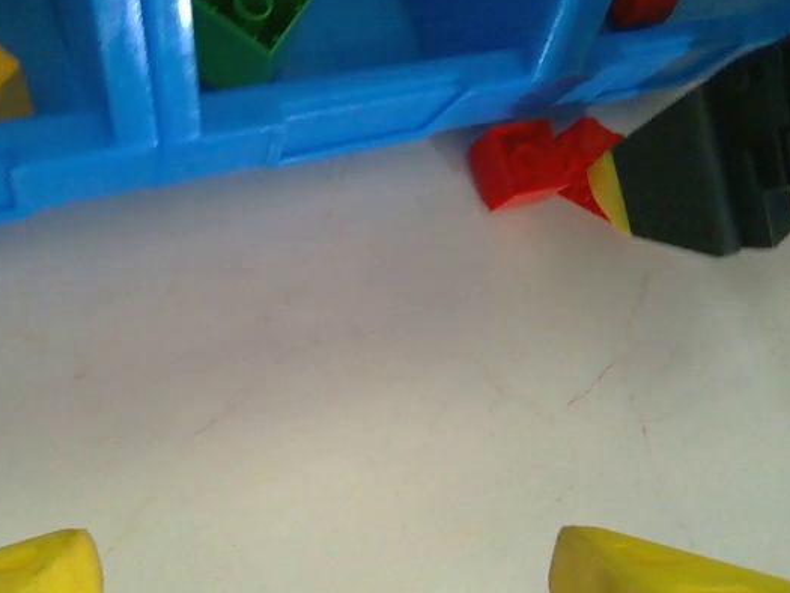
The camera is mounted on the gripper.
Operator: teleop check: sideways distance from claw to the green lego?
[A] right 27 mm [B] left 27 mm
Robot: [B]
Operator: how should u move the fingers to reach the blue tray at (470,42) (side, height, depth)
[A] right 61 mm, then up 77 mm, then forward 203 mm [B] left 61 mm, then down 77 mm, then forward 203 mm [C] right 61 mm, then down 77 mm, then forward 203 mm [D] left 61 mm, then up 77 mm, then forward 203 mm
Robot: [A]
Operator: Moving forward 80 mm along where it's aimed, does the hand stay short of the green lego?
[A] No [B] Yes
Robot: [B]
Operator: The green lego relative to the end effector axis, up/down, as seen from the wrist camera?
[A] down 84 mm [B] up 84 mm
Robot: [B]
